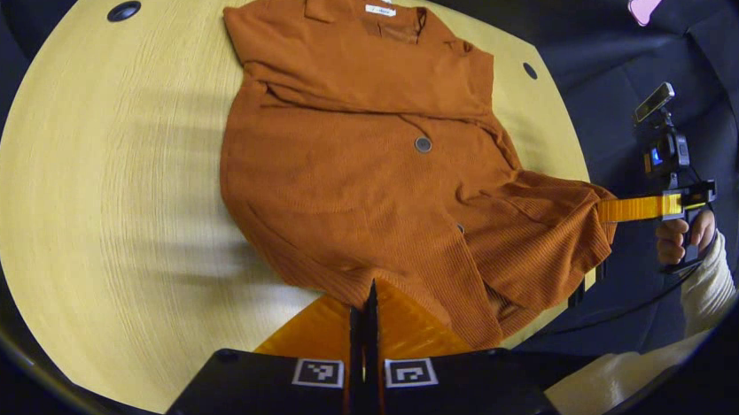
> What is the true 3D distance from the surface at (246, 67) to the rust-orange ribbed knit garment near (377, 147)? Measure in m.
0.198 metres
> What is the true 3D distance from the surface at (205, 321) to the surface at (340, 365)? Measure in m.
0.255 metres
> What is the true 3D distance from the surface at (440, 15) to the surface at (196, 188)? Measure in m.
0.551 metres
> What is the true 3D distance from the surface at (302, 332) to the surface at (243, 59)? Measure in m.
0.335 metres
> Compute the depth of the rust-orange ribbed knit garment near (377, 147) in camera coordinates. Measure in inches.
13.0 inches
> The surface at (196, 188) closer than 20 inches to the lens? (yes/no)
yes
